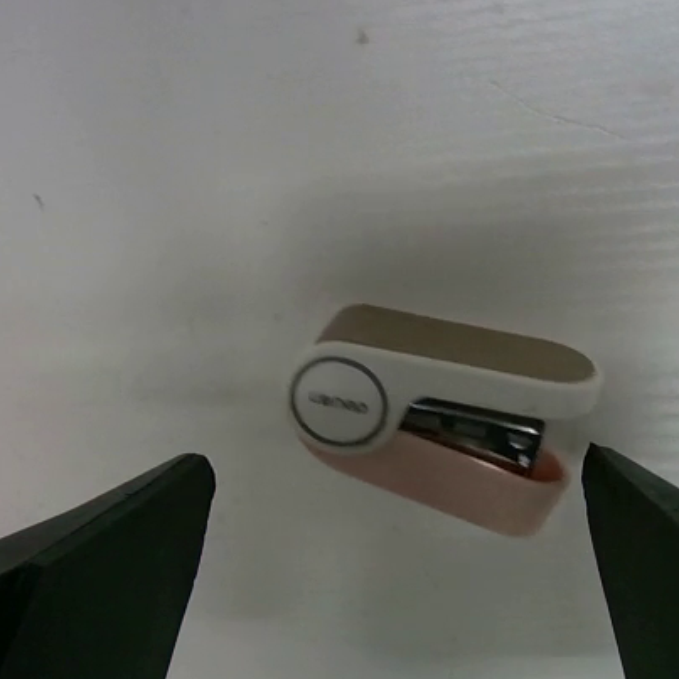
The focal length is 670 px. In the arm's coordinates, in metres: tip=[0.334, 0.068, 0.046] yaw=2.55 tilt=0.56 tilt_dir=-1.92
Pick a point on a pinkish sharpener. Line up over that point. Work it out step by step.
Pinkish sharpener: at (442, 415)
Spot straight below the gripper: (395, 464)
Error right in the image ~ 0.010 m
Error up in the image ~ 0.013 m
Image right, in the arm's axes = (cos(yaw), sin(yaw)) = (cos(2.55), sin(2.55)) = (-0.830, 0.558)
Image up, in the arm's axes = (-sin(yaw), cos(yaw)) = (-0.558, -0.830)
Move = error right * image right + error up * image up = 0.010 * (-0.830, 0.558) + 0.013 * (-0.558, -0.830) = (-0.016, -0.005) m
Target = tip + move = (0.334, 0.068) + (-0.016, -0.005) = (0.318, 0.063) m
Distance to move = sqrt((-0.016)**2 + (-0.005)**2) = 0.017 m
Lined up before the move (within 0.02 m)? 0.017 < 0.02, so yes
